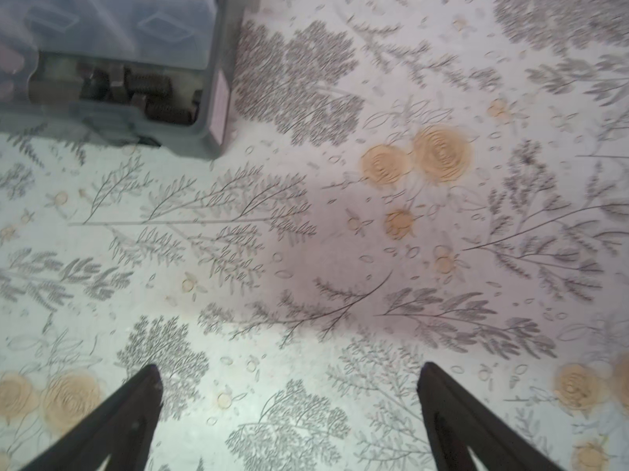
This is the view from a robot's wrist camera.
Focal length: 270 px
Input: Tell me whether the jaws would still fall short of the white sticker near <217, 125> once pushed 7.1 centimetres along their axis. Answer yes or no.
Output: yes
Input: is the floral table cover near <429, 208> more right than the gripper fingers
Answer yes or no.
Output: yes
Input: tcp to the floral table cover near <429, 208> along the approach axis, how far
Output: ~10.3 centimetres
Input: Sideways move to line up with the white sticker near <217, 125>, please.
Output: left 4.1 centimetres
